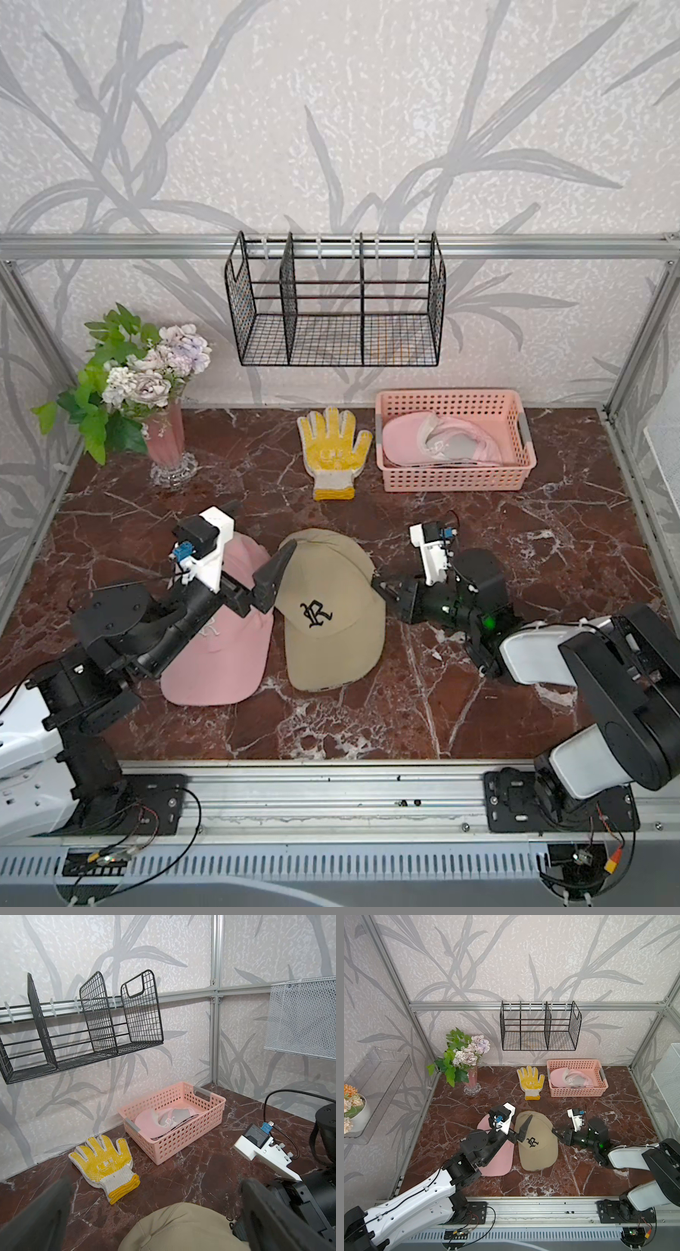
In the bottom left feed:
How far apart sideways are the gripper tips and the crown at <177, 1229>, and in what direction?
right 3.1 centimeters

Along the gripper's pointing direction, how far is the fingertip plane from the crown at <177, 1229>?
approximately 7.9 centimeters

